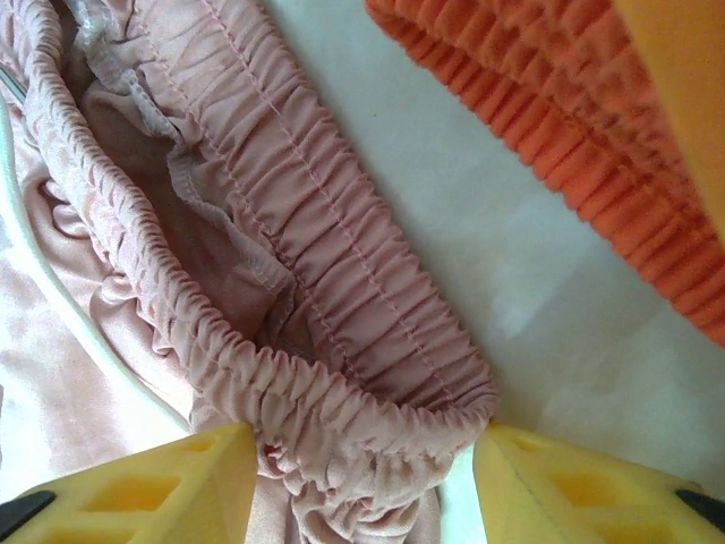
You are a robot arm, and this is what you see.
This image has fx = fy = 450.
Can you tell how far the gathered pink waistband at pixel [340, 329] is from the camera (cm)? 9.5 cm
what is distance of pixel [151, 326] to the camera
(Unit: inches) 4.4 in
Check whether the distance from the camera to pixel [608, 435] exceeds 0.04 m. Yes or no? yes
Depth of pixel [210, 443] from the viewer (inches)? 3.2 in
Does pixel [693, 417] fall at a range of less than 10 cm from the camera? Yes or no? yes
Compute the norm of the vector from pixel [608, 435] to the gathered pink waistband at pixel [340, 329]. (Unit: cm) 5.7 cm
